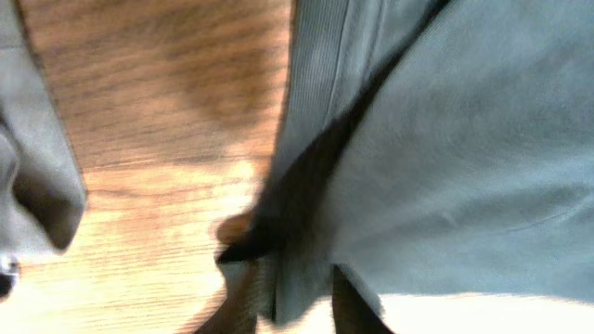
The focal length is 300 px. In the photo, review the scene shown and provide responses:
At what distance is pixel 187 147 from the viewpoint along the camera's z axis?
106mm

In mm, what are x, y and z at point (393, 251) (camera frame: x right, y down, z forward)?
(41, 36, 129)

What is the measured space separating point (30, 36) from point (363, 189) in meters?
0.113

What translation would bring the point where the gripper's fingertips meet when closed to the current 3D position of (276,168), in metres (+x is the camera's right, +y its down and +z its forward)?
(-0.007, -0.033, 0.017)

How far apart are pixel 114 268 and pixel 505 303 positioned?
0.664 ft

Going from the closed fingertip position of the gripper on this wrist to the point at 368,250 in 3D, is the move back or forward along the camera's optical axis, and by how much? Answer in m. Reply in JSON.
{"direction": "forward", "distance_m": 0.032}

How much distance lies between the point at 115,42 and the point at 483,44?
10.8cm

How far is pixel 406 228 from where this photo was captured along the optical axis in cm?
12.2

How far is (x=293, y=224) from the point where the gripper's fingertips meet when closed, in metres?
0.028

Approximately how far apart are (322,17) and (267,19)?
0.016m

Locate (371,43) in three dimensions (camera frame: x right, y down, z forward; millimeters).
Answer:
(21, -36, 88)

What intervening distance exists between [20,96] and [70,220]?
4.5 centimetres

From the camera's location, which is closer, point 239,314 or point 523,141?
point 239,314

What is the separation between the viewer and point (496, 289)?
0.148m

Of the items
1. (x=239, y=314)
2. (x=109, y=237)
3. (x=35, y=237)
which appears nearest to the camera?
(x=239, y=314)

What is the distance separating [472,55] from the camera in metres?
0.090

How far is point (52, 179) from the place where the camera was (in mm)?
103

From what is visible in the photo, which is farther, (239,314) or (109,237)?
(109,237)

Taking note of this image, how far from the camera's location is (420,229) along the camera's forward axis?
0.402 ft

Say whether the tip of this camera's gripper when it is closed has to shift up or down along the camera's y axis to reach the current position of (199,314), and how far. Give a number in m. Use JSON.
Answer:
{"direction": "down", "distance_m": 0.041}

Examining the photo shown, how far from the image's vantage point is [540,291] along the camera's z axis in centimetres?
15.1

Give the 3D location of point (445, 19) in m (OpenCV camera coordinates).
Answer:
(0.042, -0.042, 0.085)

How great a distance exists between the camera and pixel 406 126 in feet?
0.325

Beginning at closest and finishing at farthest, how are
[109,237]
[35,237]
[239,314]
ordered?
[239,314] → [35,237] → [109,237]

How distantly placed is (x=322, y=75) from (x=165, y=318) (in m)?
0.143

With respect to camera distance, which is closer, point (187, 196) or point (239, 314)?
point (239, 314)

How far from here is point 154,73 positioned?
0.093m
